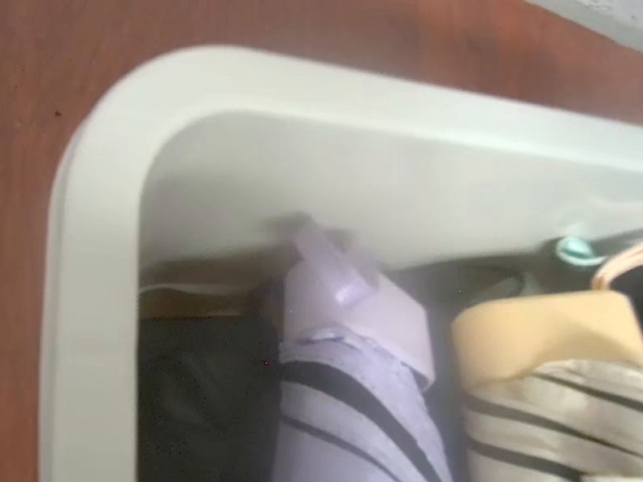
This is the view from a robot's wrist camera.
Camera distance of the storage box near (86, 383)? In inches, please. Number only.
2.9
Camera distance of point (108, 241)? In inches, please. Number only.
3.2
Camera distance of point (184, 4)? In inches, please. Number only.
10.8
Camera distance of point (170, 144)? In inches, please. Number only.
3.7
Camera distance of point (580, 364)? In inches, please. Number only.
5.6
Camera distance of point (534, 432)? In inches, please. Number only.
5.3
